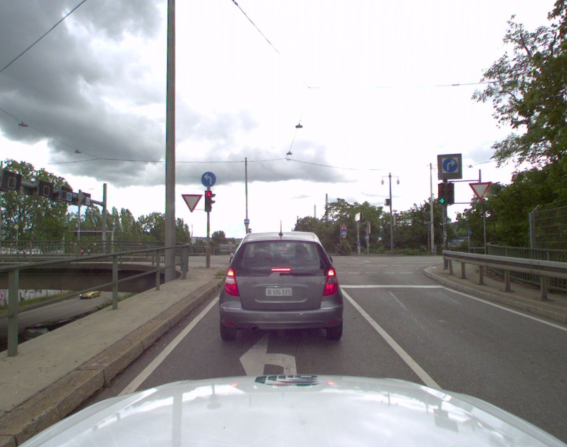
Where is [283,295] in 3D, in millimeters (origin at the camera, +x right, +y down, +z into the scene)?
(0, 958, 5147)

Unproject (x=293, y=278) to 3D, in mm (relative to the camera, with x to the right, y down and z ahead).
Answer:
(144, 738, 5193)

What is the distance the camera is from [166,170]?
11.8 m

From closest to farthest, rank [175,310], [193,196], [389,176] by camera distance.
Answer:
[175,310], [193,196], [389,176]

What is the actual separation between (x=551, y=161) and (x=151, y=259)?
18.1 metres

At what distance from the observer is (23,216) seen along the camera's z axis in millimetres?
77783

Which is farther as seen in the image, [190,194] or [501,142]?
[501,142]

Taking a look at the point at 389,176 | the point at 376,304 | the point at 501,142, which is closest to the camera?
the point at 376,304

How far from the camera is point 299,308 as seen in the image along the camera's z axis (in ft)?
16.7

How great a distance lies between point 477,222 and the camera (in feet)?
147

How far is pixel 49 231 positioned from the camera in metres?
78.4

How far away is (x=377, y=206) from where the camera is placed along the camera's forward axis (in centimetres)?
6072

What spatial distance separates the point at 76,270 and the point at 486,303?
16.9m

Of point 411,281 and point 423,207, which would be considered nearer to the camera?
point 411,281

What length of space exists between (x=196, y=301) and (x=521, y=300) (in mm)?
6653

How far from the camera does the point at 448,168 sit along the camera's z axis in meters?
15.4

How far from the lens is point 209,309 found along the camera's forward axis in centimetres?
768

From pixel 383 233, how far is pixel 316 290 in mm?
50233

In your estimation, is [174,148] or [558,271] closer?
[558,271]

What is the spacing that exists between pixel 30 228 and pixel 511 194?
86396 mm

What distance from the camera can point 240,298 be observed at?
17.0 feet

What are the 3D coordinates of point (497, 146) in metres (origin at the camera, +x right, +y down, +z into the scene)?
(10.83, -3.82, 19.50)

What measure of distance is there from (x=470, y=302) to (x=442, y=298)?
2.15ft
